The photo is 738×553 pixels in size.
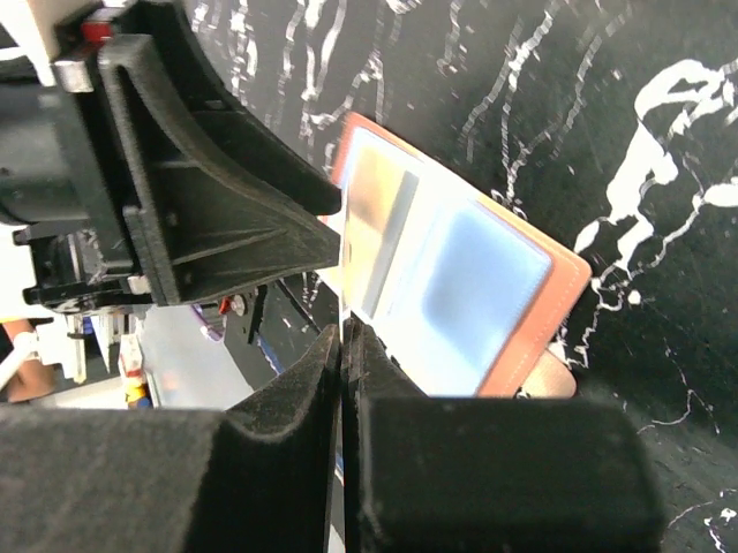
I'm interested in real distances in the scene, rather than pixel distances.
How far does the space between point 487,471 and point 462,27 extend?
20.7 centimetres

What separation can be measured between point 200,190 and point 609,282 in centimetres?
15.5

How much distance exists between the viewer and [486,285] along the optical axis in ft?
0.629

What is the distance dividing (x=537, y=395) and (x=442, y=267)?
0.224 feet

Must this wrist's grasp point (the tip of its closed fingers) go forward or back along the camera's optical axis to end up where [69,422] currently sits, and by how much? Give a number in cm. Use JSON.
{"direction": "back", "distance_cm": 11.7}

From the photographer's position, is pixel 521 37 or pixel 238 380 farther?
pixel 238 380

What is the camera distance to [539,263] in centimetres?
17.2

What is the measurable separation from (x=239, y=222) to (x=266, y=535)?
147 millimetres

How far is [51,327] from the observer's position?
47.96 inches

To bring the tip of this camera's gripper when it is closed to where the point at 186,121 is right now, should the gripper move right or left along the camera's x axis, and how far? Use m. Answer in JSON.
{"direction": "left", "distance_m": 0.054}

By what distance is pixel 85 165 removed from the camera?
0.497 ft

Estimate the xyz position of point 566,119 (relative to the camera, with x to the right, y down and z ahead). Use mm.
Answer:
(72, -59, 165)

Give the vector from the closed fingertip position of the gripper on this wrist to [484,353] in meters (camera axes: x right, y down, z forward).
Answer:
(0.058, 0.015, 0.047)

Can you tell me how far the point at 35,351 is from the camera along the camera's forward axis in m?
1.231

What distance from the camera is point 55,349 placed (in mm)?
1228

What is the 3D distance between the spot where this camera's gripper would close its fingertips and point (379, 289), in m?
0.099

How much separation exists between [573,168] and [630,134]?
0.021 meters

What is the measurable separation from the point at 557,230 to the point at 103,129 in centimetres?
16.7

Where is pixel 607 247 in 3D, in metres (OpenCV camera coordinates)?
(0.084, -0.012, 0.160)

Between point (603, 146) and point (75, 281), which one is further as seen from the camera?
point (75, 281)

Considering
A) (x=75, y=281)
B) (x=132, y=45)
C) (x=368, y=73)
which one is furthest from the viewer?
(x=75, y=281)

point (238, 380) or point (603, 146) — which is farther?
point (238, 380)

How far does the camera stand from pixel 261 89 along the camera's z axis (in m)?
0.338

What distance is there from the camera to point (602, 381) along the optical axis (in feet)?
0.549

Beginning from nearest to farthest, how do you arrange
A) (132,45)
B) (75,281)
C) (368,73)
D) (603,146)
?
(132,45) → (603,146) → (368,73) → (75,281)

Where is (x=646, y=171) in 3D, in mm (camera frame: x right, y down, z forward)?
(91, -36, 147)

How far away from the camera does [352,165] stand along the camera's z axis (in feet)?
0.843
